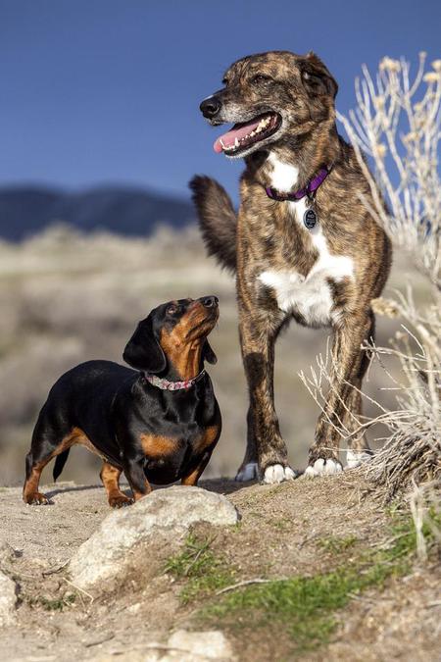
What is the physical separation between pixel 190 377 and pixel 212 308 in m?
0.44

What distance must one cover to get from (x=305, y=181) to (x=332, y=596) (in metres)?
3.23

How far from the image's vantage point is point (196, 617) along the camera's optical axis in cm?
385

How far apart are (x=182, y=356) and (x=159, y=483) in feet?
2.78

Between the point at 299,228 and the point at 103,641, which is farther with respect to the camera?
the point at 299,228

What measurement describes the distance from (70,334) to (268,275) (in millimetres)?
21631

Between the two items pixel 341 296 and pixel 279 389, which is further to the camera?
pixel 279 389

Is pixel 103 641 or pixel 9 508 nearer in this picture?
pixel 103 641

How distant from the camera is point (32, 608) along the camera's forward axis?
439 cm

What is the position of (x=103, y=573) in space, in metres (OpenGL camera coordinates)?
(-0.53, -1.10, -4.48)

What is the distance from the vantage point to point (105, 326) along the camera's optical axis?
27.6 m

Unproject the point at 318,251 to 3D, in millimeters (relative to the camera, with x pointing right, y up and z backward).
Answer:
(620, 499, -6191)

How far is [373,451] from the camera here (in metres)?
6.02

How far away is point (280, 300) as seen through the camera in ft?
20.8

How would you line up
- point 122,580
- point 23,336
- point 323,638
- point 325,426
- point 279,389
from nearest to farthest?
point 323,638 → point 122,580 → point 325,426 → point 279,389 → point 23,336

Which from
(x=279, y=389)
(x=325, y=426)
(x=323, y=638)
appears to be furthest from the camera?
(x=279, y=389)

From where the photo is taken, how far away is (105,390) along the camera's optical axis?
638 cm

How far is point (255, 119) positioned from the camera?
6.31 m

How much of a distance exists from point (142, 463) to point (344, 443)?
351 centimetres

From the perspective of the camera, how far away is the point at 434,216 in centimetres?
421

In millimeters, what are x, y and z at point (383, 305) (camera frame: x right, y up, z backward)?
(673, 105, -4059)

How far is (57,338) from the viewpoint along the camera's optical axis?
27.5 meters

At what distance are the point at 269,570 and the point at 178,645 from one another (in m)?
0.65
